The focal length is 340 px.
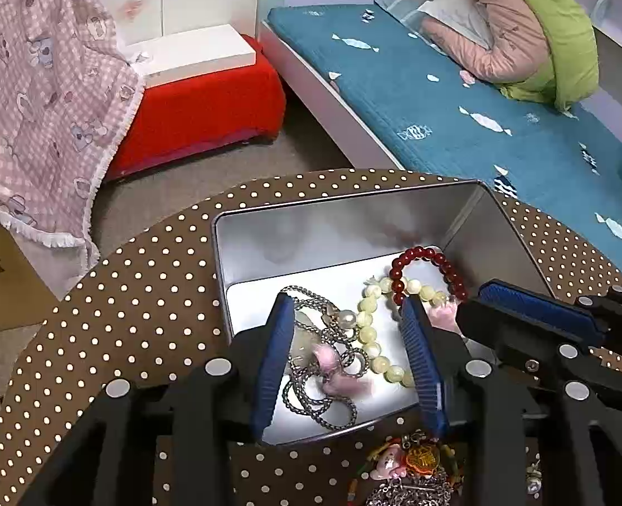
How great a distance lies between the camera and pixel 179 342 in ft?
0.568

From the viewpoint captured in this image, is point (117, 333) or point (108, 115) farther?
point (108, 115)

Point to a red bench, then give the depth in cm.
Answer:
[202,109], 98.8 cm

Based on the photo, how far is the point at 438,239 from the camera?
20.9 cm

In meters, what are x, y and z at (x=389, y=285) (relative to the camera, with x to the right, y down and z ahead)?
(0.045, 0.019, 0.195)

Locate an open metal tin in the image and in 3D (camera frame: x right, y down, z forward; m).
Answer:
[347,221], at (0.018, -0.015, 0.165)

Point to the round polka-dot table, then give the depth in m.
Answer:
(124, 304), 0.178 m

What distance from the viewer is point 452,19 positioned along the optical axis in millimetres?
978

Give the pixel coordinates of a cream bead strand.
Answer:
(367, 333)

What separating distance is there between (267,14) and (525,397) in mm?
1412

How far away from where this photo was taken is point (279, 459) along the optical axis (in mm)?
147

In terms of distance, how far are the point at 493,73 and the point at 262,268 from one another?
1.153 m

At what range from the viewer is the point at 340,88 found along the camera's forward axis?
0.840 meters

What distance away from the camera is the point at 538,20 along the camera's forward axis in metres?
0.746

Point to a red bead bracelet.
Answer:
(427, 255)

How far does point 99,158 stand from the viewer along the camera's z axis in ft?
2.711

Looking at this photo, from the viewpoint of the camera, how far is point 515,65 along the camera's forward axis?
863 mm

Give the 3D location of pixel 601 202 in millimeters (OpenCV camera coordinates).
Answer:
(839, -123, 725)

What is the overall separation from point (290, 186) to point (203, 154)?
3.589 ft

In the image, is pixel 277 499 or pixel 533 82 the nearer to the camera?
pixel 277 499

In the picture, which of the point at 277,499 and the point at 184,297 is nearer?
the point at 277,499

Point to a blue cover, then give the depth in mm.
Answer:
(487,125), 828 mm

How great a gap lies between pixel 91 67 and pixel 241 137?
0.606 meters
